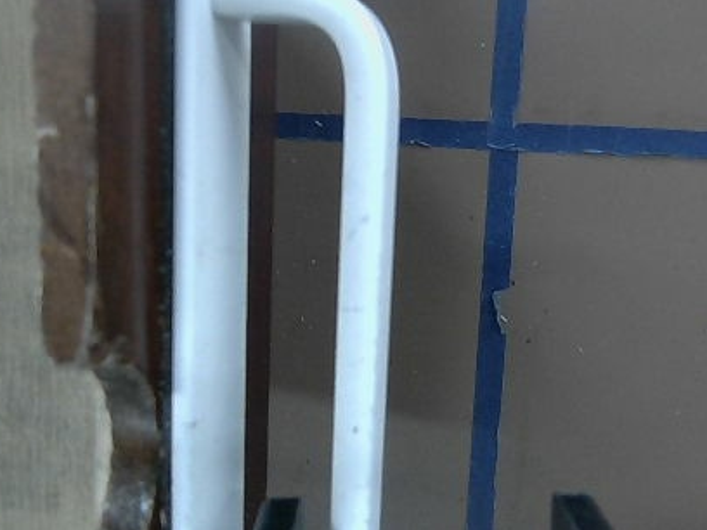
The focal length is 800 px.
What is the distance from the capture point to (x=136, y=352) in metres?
0.126

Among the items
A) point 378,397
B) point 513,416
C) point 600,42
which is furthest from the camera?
point 513,416

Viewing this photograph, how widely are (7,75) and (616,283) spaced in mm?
198

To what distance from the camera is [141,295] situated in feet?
0.411

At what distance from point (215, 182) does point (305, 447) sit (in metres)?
0.203

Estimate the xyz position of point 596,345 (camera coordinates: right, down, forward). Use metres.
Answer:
(0.085, 0.028, 0.279)

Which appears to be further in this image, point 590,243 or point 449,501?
point 449,501

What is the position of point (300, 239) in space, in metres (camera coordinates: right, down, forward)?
(-0.020, -0.010, 0.306)

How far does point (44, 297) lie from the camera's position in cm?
12.3

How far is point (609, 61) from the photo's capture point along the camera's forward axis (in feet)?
0.865

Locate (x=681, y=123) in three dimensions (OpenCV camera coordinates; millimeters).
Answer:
(108, -47, 260)

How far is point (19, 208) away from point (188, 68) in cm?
8.3

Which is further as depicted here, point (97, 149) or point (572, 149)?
point (572, 149)

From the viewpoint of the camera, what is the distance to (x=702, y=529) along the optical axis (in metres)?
0.278

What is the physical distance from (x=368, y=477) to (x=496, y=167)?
0.164m

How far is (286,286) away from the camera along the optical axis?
31.0cm

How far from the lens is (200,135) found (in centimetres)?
13.2

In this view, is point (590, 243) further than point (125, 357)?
Yes

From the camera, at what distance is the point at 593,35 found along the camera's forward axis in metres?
0.264

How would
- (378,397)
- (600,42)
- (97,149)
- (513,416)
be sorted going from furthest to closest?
(513,416)
(600,42)
(378,397)
(97,149)

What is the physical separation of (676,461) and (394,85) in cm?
20.4

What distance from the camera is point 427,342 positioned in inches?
11.70

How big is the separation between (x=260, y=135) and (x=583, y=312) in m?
0.165
